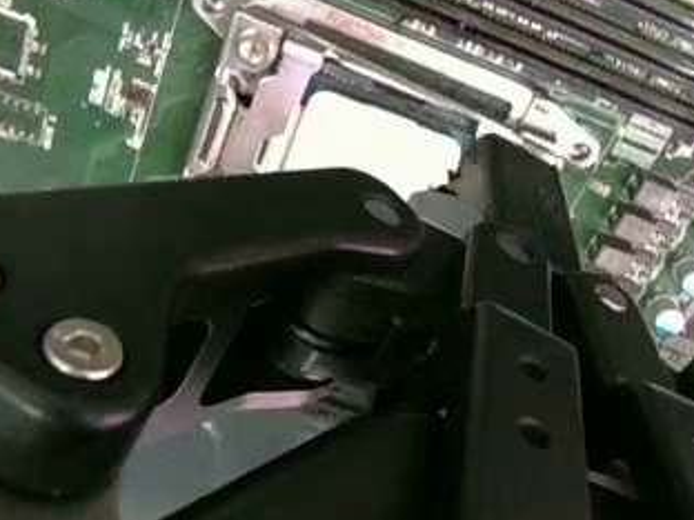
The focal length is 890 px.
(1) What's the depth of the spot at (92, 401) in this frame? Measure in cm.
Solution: 7.1 cm
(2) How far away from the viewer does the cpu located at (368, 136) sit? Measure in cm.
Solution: 21.1 cm
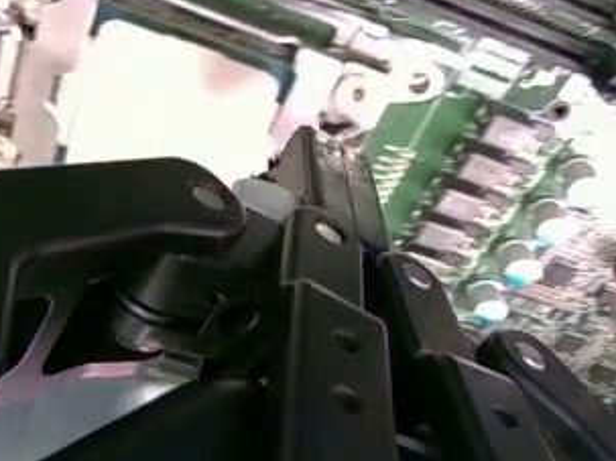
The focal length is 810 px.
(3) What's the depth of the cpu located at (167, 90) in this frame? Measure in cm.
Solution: 16.8 cm
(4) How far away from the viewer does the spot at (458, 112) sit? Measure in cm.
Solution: 18.0 cm
